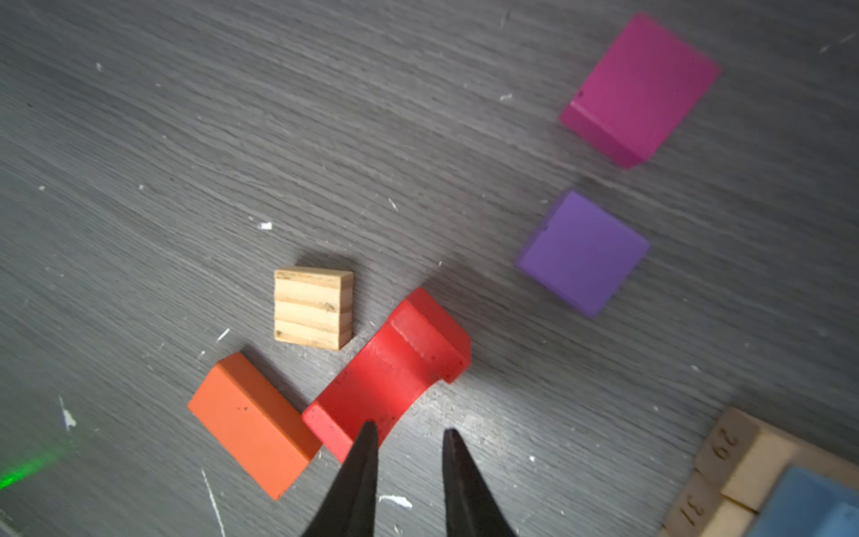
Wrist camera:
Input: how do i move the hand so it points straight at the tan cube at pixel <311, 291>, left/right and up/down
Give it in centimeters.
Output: 4.0cm left and 2.5cm up
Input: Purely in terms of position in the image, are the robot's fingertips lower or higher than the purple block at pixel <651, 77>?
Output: lower
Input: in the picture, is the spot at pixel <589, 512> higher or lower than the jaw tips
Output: lower
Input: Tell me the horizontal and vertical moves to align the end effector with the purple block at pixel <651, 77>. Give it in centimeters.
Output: 7.4cm right and 9.5cm up
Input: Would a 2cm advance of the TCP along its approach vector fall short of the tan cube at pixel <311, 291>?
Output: yes
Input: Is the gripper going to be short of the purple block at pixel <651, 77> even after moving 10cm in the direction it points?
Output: no
